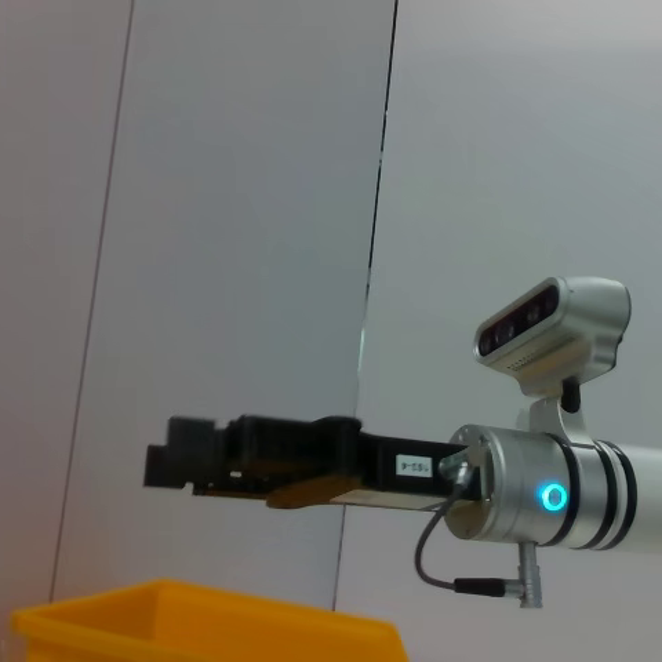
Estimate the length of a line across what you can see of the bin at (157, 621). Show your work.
Real size ≈ 21.7 cm
Edge pixels: (13, 621), (378, 621)
Size in the image = 378 - 13 = 365 px
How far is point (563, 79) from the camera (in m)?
0.908
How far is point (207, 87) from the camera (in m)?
0.688
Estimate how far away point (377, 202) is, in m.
0.965
